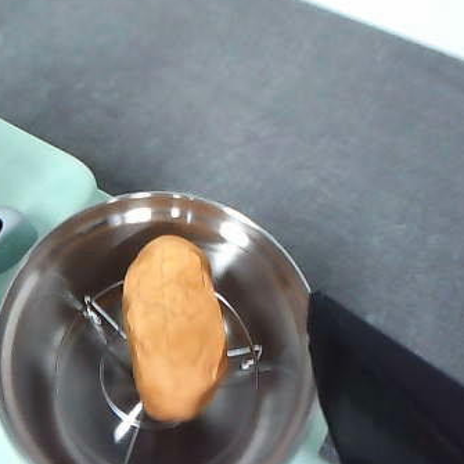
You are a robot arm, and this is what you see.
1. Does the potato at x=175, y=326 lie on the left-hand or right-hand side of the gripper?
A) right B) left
A
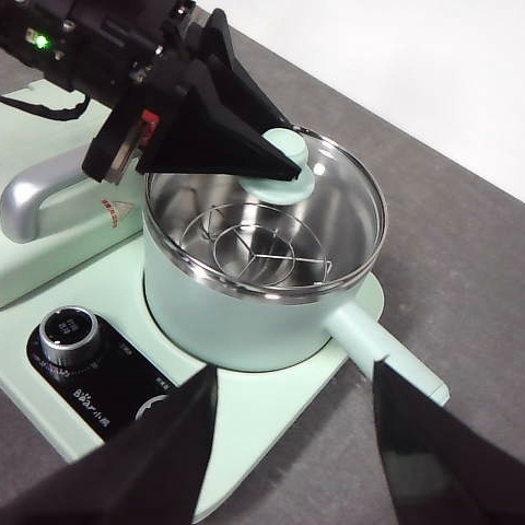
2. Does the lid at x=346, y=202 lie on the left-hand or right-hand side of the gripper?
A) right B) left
A
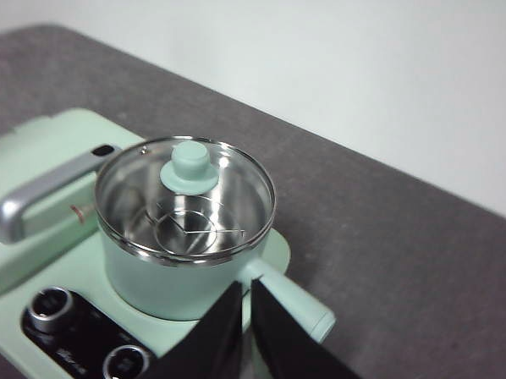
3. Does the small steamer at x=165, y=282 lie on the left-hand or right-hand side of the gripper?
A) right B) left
B
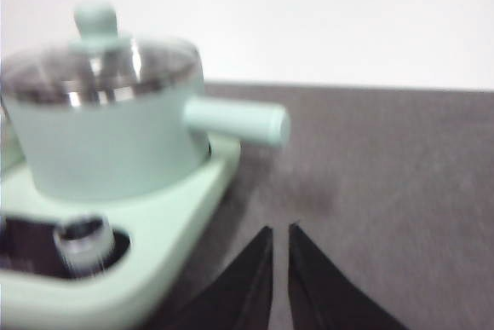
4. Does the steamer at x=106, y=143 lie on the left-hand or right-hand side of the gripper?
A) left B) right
A
